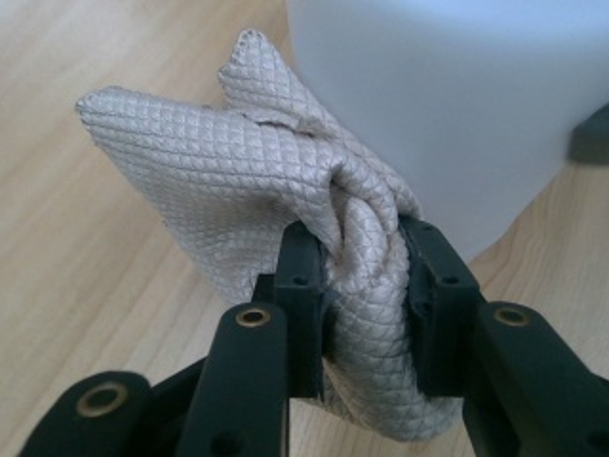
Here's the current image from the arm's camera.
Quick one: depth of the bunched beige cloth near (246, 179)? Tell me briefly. 0.088m, roughly.
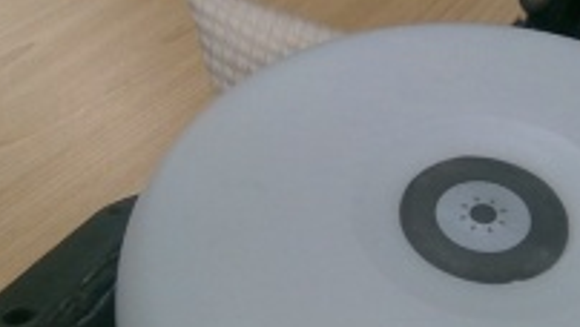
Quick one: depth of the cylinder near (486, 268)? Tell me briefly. 0.059m, roughly.
